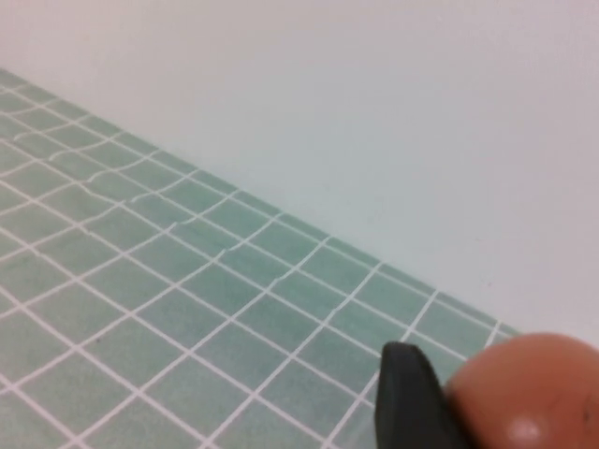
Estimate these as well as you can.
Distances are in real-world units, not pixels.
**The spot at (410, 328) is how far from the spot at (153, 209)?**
210 mm

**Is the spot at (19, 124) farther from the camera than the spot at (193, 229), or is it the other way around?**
The spot at (19, 124)

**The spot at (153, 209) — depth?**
433 mm

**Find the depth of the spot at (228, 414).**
297 mm

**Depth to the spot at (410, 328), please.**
385 mm

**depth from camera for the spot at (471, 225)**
386 mm

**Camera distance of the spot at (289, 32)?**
408 mm

